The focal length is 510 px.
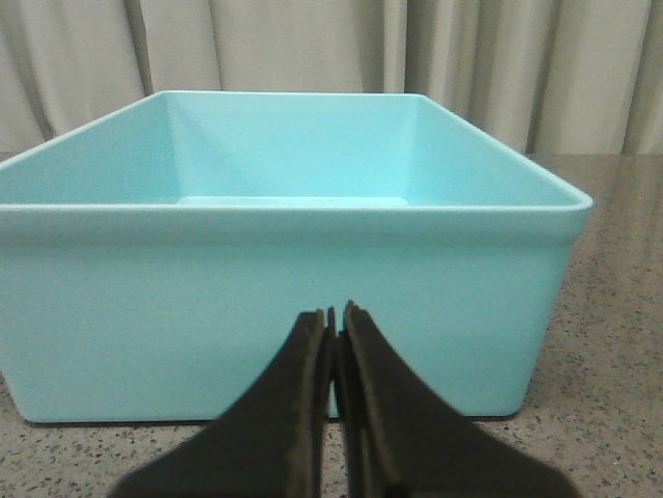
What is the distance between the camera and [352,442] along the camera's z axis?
9.7 cm

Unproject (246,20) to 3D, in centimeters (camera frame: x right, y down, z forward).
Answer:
(-10.8, -25.8, 64.1)

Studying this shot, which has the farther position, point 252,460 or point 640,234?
point 640,234

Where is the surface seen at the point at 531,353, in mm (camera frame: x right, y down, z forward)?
(82, 52, 211)

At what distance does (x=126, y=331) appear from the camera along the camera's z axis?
196 millimetres

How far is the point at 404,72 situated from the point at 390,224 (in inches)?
21.05

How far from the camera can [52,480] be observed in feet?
0.631

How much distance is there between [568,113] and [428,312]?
2.006ft

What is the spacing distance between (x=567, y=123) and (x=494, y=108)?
10.4 centimetres

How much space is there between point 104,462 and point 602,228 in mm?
412

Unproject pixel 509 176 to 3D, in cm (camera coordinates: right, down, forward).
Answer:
(8.8, -2.4, 25.3)

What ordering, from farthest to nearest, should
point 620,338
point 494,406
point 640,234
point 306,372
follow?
1. point 640,234
2. point 620,338
3. point 494,406
4. point 306,372

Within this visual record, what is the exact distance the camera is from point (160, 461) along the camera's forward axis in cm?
6.0

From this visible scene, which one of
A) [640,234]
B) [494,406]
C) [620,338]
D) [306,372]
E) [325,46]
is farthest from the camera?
[325,46]

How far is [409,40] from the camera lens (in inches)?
26.77

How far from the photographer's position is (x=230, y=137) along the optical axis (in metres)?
0.475

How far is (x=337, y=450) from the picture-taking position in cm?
21.2

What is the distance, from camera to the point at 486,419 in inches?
8.84

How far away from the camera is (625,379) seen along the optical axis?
0.825 feet

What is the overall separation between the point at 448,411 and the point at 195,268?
0.130 meters

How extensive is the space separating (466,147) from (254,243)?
186mm

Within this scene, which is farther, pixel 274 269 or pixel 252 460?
pixel 274 269
